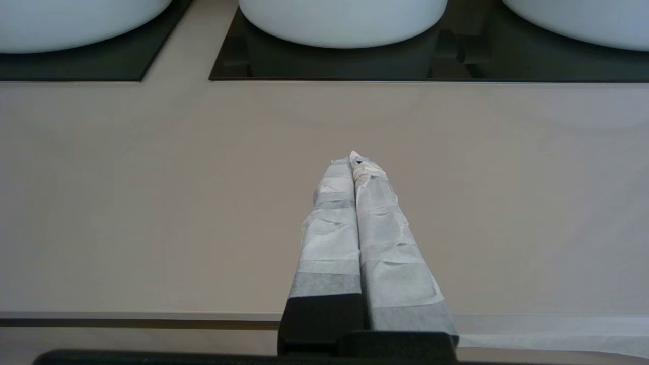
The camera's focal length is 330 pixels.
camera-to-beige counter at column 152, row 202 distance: 279 mm
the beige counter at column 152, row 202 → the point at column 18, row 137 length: 189 mm
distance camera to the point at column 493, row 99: 355 mm
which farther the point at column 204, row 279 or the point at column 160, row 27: the point at column 160, row 27
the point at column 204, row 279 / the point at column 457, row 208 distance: 206 mm
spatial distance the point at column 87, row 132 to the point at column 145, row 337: 235 mm
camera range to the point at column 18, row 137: 333 mm
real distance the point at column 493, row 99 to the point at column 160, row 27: 453 mm
